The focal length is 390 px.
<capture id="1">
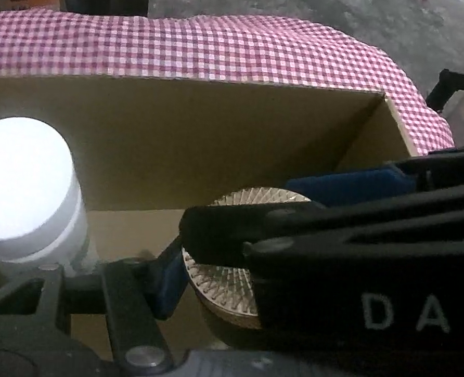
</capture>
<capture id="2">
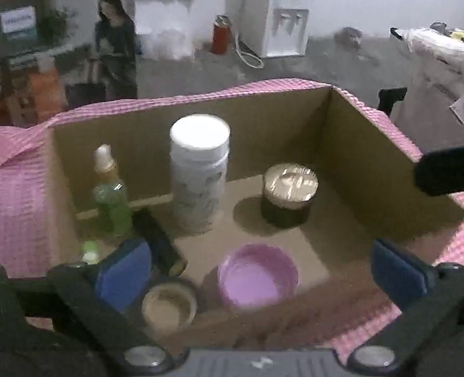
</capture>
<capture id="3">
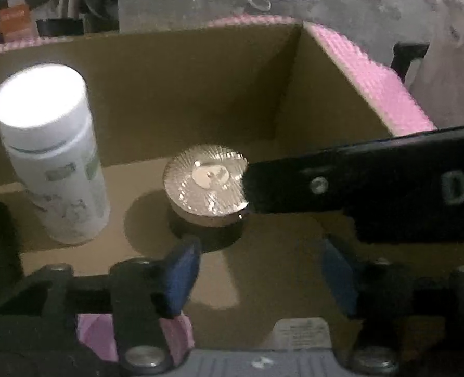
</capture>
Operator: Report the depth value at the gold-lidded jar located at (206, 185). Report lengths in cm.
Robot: 23.8 centimetres
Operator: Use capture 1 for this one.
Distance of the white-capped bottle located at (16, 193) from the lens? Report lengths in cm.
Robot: 12.3 centimetres
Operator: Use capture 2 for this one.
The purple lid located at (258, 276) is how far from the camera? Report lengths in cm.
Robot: 35.5 centimetres
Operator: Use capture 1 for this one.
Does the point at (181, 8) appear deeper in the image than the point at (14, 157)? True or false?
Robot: true
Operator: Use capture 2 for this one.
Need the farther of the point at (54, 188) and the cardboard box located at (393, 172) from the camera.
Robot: the cardboard box located at (393, 172)
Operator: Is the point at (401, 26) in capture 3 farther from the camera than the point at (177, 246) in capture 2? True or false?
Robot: true
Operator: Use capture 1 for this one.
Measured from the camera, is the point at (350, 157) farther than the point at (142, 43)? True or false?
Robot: false
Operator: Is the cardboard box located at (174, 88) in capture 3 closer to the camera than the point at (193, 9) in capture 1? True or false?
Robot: true
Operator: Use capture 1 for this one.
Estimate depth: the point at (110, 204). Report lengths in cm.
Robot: 23.6 centimetres
